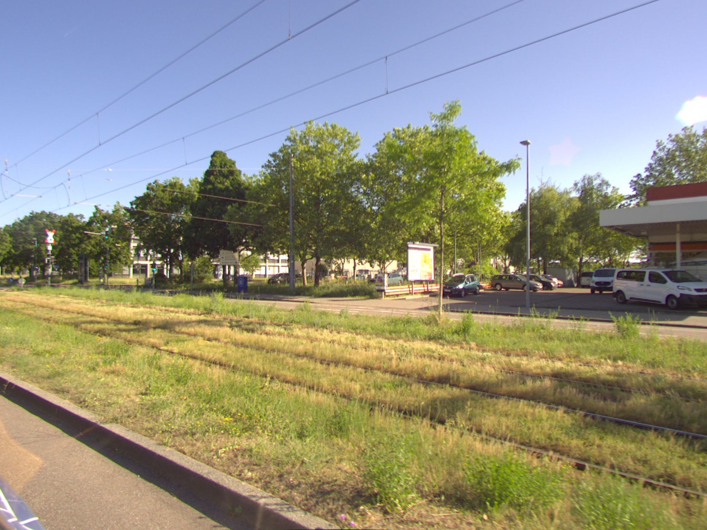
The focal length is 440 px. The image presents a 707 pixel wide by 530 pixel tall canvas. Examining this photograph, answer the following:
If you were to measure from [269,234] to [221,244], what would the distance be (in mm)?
5349

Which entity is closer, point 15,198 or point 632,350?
point 632,350

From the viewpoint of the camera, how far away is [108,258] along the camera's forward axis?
66.3 m

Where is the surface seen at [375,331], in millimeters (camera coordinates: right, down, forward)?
(606, 1817, 12383)

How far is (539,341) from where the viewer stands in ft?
33.5

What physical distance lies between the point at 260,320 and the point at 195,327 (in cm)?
253

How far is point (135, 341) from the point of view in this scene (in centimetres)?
1091

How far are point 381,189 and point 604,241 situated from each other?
32.5m

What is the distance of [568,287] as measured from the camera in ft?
167

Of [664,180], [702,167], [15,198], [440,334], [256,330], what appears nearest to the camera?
[440,334]

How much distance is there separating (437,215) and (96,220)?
68.6m

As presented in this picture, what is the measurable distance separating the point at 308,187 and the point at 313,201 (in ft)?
18.5

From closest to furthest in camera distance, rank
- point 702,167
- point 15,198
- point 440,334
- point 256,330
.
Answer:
point 440,334, point 256,330, point 15,198, point 702,167

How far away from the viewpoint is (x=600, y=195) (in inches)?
2111

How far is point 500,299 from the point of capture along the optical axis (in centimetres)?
3316

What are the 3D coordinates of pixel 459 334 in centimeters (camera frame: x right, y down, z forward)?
(263, 169, 1108)

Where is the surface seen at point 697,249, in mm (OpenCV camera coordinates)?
(22497, -975, 29426)

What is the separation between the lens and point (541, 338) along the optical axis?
34.5 ft

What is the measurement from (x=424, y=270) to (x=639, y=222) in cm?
1464

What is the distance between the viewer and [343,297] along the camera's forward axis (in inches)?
1304

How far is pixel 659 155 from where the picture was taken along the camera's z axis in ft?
183

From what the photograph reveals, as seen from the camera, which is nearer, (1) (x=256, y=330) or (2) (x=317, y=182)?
(1) (x=256, y=330)

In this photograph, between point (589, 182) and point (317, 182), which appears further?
point (589, 182)
